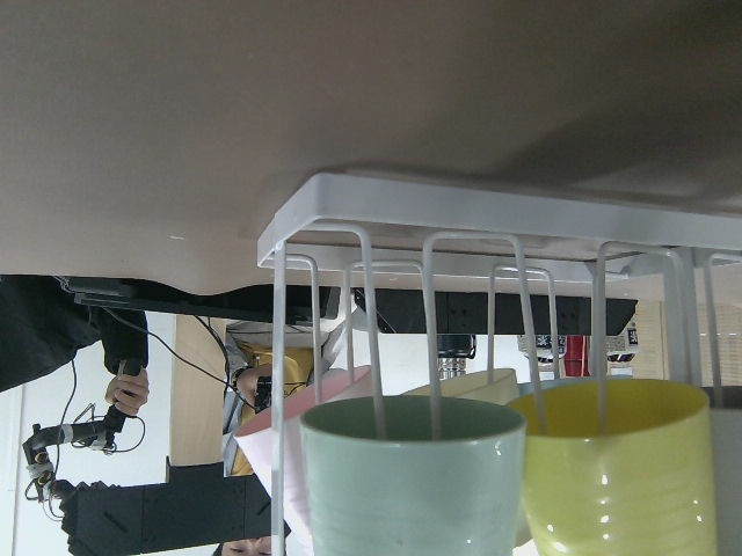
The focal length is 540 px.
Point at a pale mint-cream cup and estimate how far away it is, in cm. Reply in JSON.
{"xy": [402, 495], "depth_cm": 14.6}
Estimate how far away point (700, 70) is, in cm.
10.6
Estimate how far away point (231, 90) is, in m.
0.12
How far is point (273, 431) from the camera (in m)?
0.21
